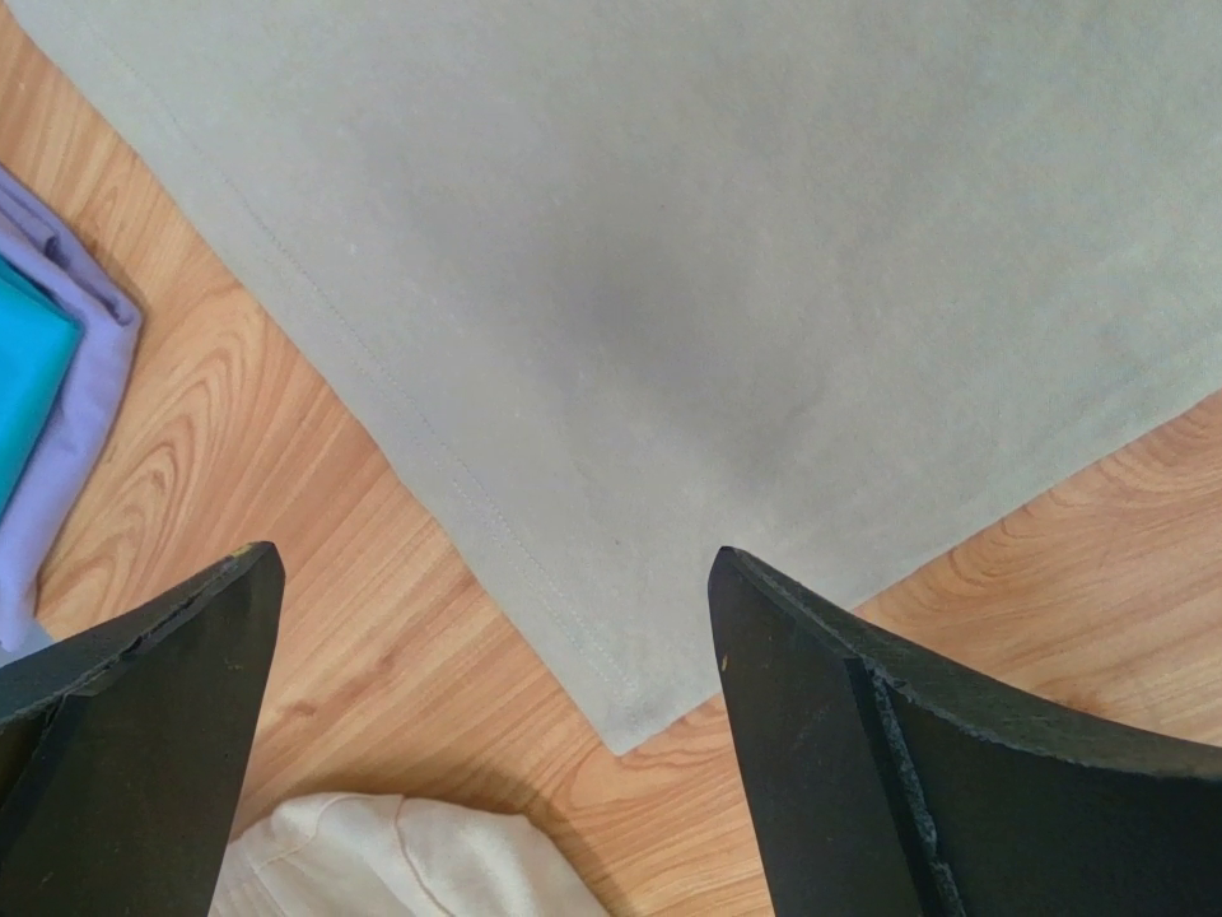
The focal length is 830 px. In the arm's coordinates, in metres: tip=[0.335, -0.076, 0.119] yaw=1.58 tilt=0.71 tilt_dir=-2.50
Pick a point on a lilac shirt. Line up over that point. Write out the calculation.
Lilac shirt: at (60, 462)
Going straight down, the gripper lands at: (667, 428)
Offset right in the picture ≈ -0.247 m
Offset up in the picture ≈ -0.044 m
Picture right, in the arm's axes = (cos(yaw), sin(yaw)) = (cos(1.58), sin(1.58)) = (-0.009, 1.000)
Picture up, in the arm's axes = (-sin(yaw), cos(yaw)) = (-1.000, -0.009)
Move = offset right × picture right + offset up × picture up = -0.247 × (-0.009, 1.000) + (-0.044) × (-1.000, -0.009) = (0.046, -0.247) m
Goal = tip + move = (0.335, -0.076) + (0.046, -0.247) = (0.381, -0.323) m
Length of the move = √(0.046² + (-0.247)²) = 0.251 m
Lined up to begin with (within 0.02 m)? 0.251 ≥ 0.02, so no
